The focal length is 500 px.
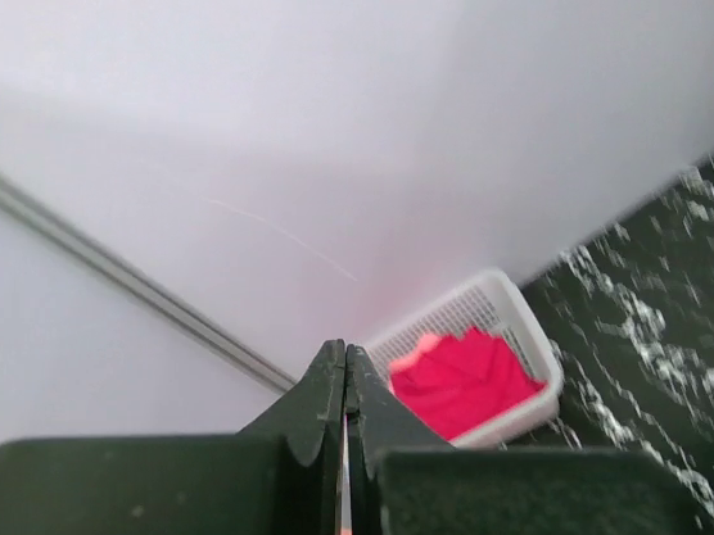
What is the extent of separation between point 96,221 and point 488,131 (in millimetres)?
563

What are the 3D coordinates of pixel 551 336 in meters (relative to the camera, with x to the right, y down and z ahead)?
(0.309, 0.110, 0.792)

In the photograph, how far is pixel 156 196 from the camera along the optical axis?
68.5cm

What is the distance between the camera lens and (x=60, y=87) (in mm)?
598

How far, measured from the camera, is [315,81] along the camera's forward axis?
637 mm

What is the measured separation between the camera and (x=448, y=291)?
2.797 ft

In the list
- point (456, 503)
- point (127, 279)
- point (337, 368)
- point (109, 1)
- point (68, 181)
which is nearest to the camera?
point (456, 503)

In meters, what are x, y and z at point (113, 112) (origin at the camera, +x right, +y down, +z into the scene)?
(-0.302, -0.193, 0.621)

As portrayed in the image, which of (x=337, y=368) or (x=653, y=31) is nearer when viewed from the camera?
(x=337, y=368)

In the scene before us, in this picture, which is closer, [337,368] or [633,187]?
[337,368]

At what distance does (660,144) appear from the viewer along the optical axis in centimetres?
78.0

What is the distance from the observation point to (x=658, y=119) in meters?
0.755

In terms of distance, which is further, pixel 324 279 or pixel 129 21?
pixel 324 279

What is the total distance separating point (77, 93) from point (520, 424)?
0.702 metres

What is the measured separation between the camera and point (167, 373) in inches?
26.86

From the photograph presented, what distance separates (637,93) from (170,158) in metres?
0.662

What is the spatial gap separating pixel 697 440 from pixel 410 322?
1.421 ft

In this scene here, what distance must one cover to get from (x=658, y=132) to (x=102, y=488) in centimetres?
90.5

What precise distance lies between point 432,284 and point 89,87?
573 millimetres

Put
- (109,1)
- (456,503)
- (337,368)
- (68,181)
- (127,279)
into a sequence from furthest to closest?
1. (127,279)
2. (68,181)
3. (109,1)
4. (337,368)
5. (456,503)

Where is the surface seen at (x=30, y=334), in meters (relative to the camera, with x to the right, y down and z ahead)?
(-0.365, 0.075, 0.550)

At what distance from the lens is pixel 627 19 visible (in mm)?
659

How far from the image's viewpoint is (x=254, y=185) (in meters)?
0.700
